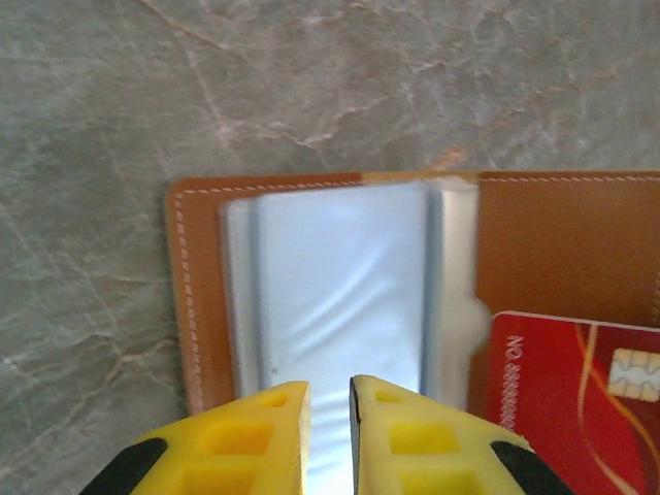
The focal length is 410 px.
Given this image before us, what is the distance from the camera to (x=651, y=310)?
0.394 feet

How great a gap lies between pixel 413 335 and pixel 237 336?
0.190ft

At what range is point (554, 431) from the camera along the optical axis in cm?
11.9

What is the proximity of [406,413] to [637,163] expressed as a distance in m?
0.232

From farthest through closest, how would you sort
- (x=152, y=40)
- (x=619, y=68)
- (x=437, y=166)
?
(x=619, y=68) → (x=437, y=166) → (x=152, y=40)

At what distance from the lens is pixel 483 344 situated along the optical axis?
135 mm

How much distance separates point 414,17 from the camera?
0.127 meters

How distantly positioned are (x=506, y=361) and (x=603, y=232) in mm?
49

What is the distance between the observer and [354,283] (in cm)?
11.5

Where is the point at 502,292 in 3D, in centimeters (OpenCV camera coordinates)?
(5.8, 1.4, 13.2)

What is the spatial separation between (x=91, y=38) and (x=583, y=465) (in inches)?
6.58

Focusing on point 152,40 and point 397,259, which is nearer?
point 152,40

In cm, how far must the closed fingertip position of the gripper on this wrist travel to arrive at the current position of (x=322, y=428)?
3.3

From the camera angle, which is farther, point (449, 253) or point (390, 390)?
point (449, 253)

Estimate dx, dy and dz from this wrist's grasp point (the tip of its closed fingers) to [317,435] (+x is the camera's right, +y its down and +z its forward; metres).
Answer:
(-0.004, 0.021, 0.027)

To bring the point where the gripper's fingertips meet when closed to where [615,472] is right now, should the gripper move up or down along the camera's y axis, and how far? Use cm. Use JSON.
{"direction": "down", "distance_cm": 2.8}

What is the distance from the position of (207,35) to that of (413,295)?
0.092 meters

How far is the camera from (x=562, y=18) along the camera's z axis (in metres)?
0.166

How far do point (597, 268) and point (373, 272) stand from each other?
0.228 ft

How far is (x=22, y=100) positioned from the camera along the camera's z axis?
8.1 cm

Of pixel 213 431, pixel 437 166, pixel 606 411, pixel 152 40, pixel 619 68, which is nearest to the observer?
pixel 213 431

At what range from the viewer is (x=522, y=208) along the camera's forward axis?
126mm

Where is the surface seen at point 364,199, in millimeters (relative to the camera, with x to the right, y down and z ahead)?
(11, -14, 114)

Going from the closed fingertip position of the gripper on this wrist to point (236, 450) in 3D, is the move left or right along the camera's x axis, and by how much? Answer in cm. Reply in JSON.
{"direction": "left", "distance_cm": 1.7}

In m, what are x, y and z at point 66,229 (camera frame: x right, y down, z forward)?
(-0.057, -0.004, 0.088)

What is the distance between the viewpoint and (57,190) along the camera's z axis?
0.086 meters
